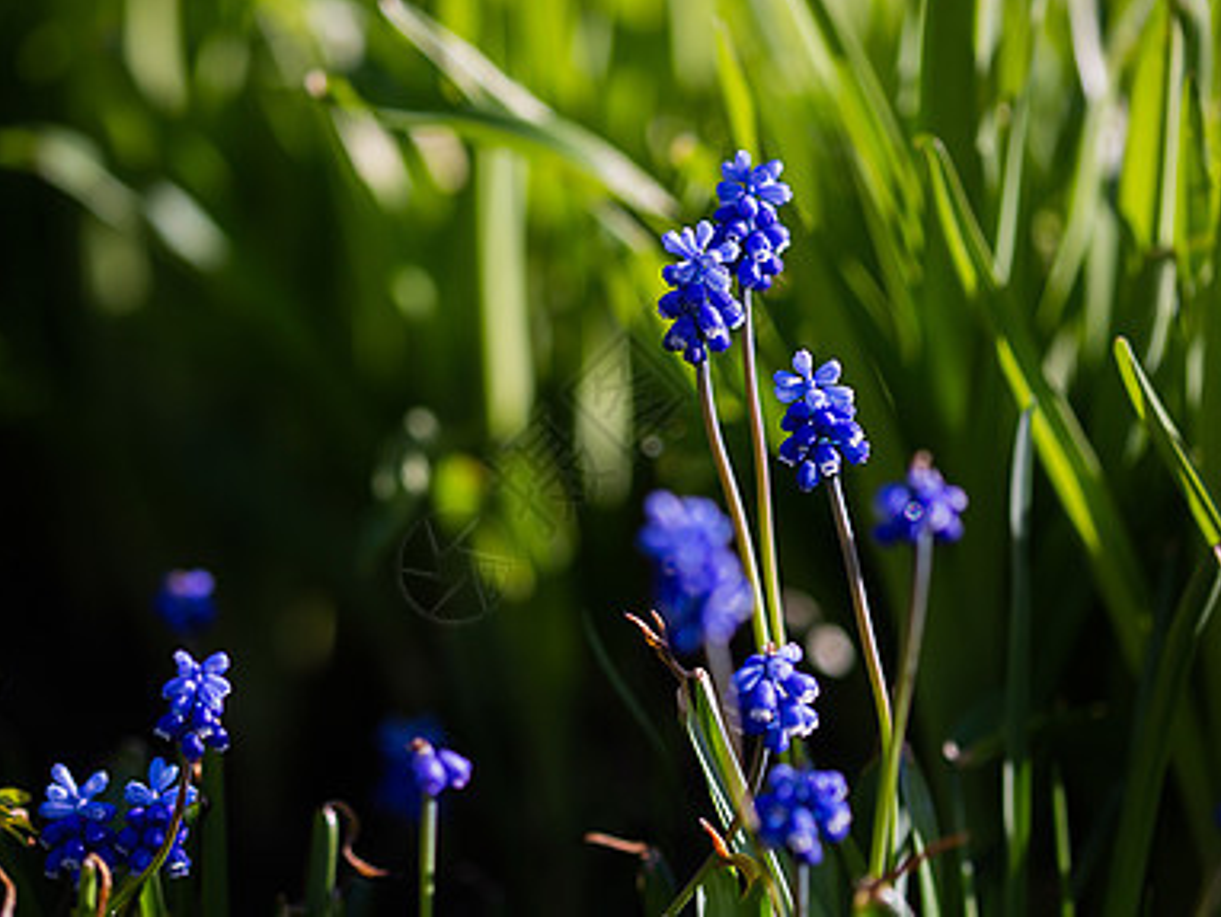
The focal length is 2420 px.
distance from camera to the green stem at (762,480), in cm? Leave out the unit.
43.5
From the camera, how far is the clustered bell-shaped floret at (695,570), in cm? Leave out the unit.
41.5
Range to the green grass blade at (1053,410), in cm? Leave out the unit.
51.1
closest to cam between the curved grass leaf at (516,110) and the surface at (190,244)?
curved grass leaf at (516,110)
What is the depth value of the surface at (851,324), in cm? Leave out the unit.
55.3
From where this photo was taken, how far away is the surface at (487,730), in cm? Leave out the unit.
64.2
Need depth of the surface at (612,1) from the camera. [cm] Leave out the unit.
68.4
